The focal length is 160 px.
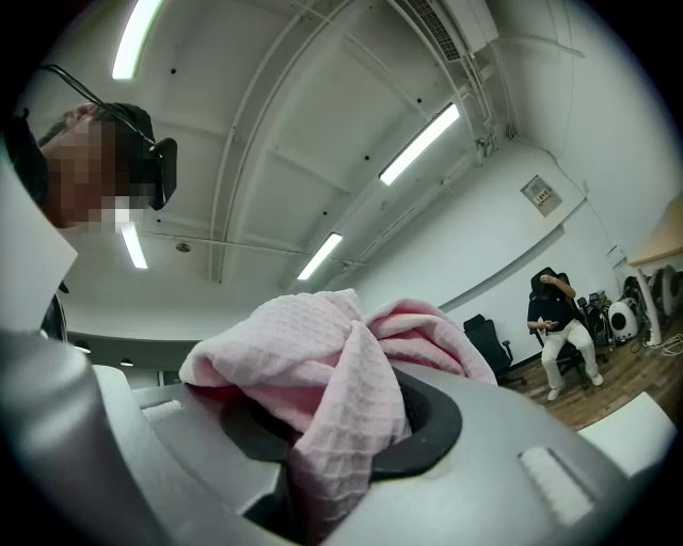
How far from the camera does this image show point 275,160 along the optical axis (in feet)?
5.46

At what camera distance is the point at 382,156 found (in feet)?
6.26

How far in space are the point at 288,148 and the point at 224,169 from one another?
82.8 centimetres

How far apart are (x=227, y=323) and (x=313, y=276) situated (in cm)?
224.1

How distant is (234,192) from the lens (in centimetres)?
168.1

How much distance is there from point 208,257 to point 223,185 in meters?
1.52

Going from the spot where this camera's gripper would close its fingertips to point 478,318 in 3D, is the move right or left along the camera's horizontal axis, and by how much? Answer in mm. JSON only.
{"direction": "right", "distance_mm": 2064}

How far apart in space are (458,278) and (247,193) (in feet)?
10.82

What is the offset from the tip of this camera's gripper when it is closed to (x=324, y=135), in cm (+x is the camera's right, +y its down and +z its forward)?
(-18.6, -175.4, 144.8)

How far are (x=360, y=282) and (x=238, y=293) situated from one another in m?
2.81

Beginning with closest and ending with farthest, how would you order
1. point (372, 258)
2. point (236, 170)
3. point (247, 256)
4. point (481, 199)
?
point (236, 170) → point (481, 199) → point (247, 256) → point (372, 258)

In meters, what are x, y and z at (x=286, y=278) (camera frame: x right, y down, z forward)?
(-1.342, 0.012, 3.852)

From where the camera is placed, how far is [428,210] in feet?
8.68

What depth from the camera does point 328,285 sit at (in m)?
4.23

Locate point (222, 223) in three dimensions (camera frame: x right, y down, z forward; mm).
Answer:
(-1841, -856, 2110)

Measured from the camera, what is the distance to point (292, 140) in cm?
150.9

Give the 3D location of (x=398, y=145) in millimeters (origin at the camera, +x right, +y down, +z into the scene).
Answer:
(804, -1867, 1821)

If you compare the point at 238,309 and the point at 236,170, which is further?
the point at 238,309

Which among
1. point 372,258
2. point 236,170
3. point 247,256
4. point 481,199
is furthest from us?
point 372,258

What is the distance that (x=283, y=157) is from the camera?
162.5 centimetres

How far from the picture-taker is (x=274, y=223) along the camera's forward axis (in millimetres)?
2475

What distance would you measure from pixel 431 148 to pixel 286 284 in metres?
3.98

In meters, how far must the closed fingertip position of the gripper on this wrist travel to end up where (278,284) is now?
4.20

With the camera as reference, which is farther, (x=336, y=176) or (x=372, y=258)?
(x=372, y=258)

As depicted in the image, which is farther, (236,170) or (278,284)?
(278,284)

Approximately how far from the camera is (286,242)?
2.93 metres

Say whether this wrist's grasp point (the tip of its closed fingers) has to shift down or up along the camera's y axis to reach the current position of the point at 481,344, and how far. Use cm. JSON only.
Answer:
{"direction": "down", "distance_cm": 89.3}
